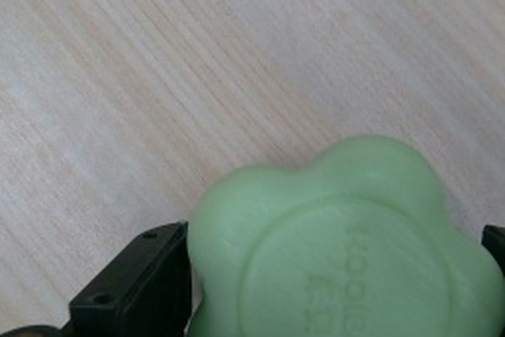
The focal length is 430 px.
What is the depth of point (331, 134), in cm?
11.2
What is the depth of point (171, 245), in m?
0.080
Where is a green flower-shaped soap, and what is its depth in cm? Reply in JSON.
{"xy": [353, 306], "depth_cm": 6.5}
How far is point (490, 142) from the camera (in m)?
0.114
